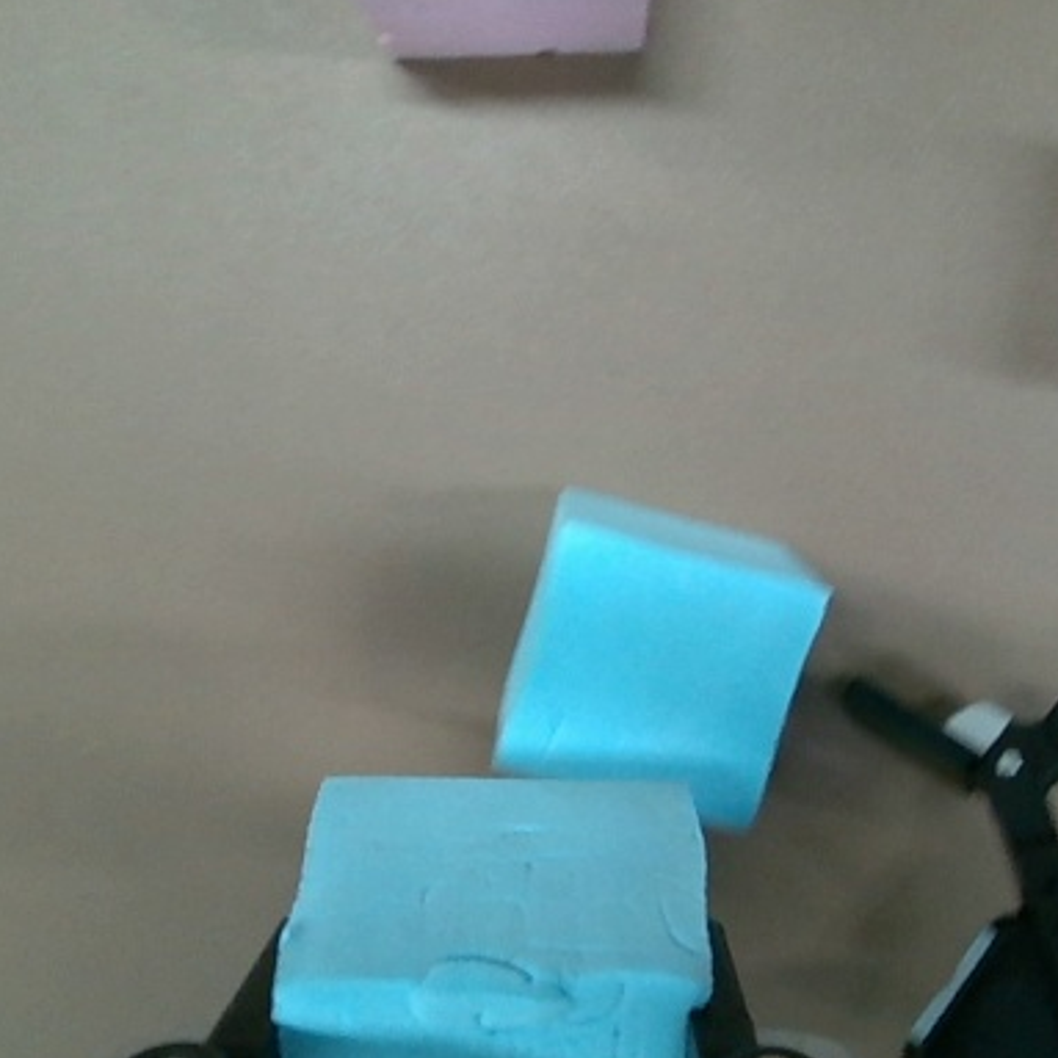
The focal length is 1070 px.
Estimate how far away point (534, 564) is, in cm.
29.2
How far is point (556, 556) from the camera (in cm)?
22.3
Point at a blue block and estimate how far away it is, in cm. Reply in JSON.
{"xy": [493, 968], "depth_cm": 13.0}
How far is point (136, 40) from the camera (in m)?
0.265
